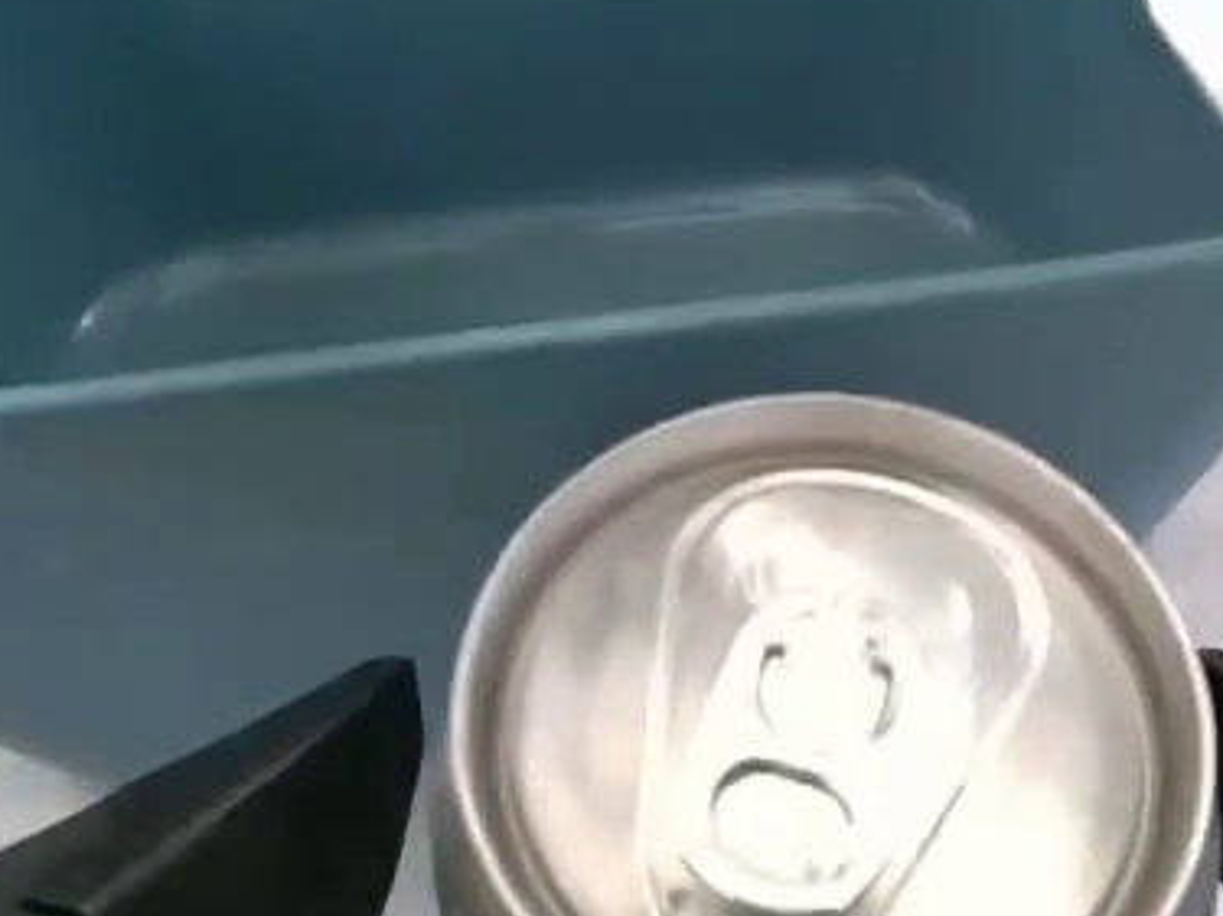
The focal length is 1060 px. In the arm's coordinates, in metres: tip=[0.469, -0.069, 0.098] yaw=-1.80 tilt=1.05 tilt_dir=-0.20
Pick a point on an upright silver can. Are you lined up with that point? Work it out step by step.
Upright silver can: at (830, 744)
Spot straight below the gripper: (808, 722)
Error right in the image ≈ 0.000 m
Error up in the image ≈ -0.014 m
Image right, in the arm's axes = (cos(yaw), sin(yaw)) = (cos(-1.80), sin(-1.80)) = (-0.227, -0.974)
Image up, in the arm's axes = (-sin(yaw), cos(yaw)) = (0.974, -0.227)
Move = error right × image right + error up × image up = 0.000 × (-0.227, -0.974) + (-0.014) × (0.974, -0.227) = (-0.014, 0.003) m
New position = tip + move = (0.469, -0.069) + (-0.014, 0.003) = (0.455, -0.066) m
Distance to move = √((-0.014)² + 0.003²) = 0.014 m
Lined up (within 0.02 m)? 0.014 < 0.02, so yes
